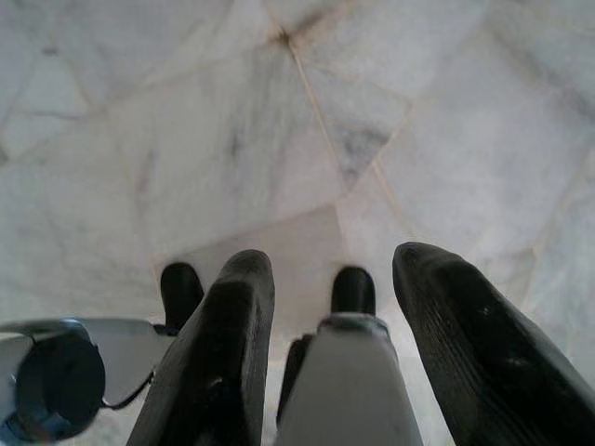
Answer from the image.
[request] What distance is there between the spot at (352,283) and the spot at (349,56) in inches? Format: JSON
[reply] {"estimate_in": 15.8}
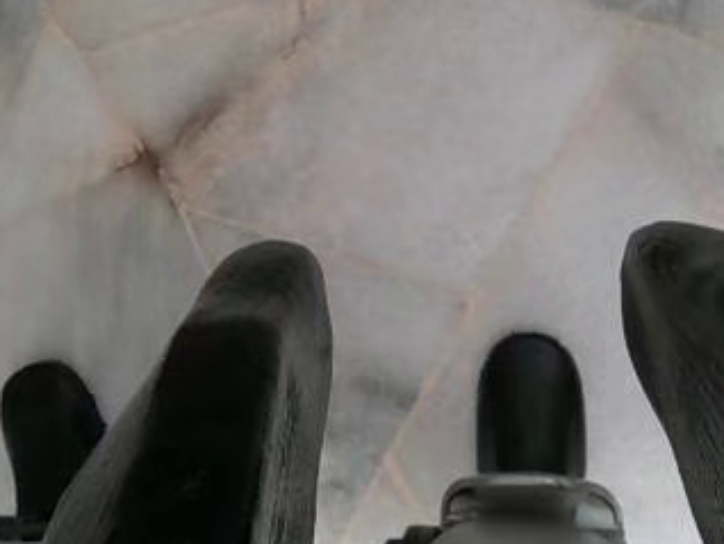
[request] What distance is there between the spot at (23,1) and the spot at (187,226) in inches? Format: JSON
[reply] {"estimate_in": 9.0}
